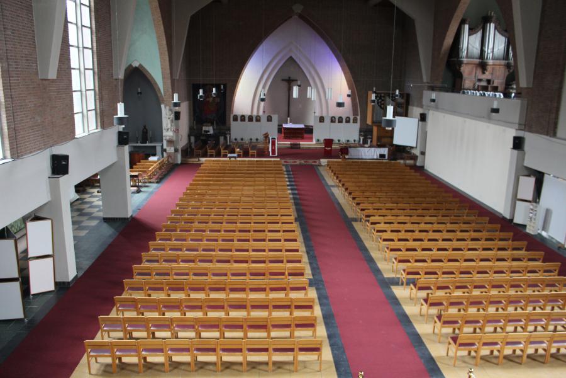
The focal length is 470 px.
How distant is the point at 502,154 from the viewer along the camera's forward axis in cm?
1733

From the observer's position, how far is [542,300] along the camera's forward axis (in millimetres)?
9344

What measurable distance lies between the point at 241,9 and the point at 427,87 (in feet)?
40.8

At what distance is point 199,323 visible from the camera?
26.7 feet

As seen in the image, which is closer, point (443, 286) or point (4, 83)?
point (4, 83)

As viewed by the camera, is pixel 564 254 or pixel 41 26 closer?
pixel 41 26

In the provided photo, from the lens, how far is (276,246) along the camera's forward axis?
38.4 ft

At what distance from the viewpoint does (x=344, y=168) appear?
2189 centimetres

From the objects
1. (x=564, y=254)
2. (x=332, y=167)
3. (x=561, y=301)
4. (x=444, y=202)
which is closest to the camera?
(x=561, y=301)

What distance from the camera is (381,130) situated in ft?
95.1

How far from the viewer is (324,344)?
8547 millimetres

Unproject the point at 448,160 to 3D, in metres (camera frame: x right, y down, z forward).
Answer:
(7.83, -1.35, 22.23)

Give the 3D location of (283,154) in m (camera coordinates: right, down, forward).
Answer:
(0.02, -2.07, 28.42)

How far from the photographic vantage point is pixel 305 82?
37.4 meters

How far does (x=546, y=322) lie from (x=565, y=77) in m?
9.05

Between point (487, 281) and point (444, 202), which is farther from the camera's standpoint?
point (444, 202)

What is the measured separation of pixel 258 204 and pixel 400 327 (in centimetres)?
733

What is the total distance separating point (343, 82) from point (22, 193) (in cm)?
2916

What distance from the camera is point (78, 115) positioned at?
1289 centimetres

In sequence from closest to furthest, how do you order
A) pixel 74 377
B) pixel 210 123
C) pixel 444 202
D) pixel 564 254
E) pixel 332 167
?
pixel 74 377 < pixel 564 254 < pixel 444 202 < pixel 332 167 < pixel 210 123

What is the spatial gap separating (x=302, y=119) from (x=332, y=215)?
74.6 ft

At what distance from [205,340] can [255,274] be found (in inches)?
159

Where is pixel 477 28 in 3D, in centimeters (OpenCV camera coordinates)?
(918, -758, 2217)
